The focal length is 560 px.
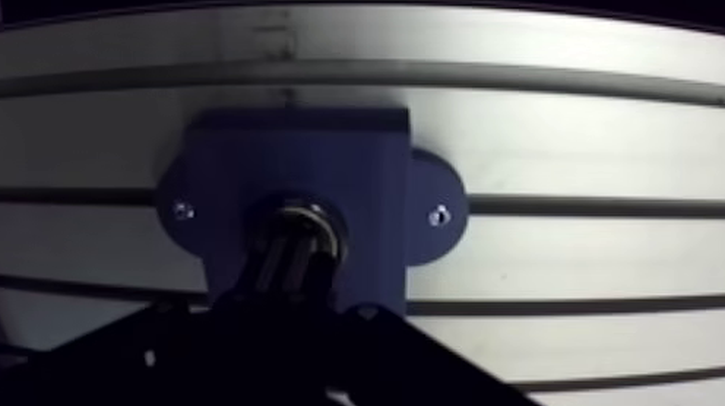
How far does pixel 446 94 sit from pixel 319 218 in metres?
0.061

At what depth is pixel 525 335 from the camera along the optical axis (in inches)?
9.40

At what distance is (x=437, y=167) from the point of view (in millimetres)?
197

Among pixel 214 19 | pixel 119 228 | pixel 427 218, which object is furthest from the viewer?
pixel 119 228

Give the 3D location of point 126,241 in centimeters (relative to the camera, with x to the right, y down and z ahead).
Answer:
(-10.3, 1.7, 22.8)

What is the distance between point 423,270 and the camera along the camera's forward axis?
0.225m

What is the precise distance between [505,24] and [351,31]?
0.052 m

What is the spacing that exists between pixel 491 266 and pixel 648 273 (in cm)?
7.2

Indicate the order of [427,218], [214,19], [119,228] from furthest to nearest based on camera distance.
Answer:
[119,228] → [427,218] → [214,19]

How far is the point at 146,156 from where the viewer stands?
20.8cm

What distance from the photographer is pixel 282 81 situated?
19.5 centimetres

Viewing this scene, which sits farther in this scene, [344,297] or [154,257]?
[154,257]

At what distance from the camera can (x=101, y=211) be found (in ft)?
0.728

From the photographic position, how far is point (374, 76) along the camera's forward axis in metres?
0.193

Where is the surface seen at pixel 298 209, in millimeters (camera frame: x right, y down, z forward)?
(-20, 2, 180)

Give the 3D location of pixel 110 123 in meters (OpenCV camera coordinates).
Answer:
(-0.099, -0.031, 0.203)

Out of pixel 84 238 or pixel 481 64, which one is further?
pixel 84 238

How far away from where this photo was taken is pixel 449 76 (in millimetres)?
192

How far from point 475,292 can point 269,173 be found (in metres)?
0.102

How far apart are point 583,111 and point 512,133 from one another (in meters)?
0.028

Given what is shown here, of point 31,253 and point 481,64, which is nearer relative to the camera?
point 481,64

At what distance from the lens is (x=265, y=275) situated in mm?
154

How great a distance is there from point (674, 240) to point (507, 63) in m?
0.108
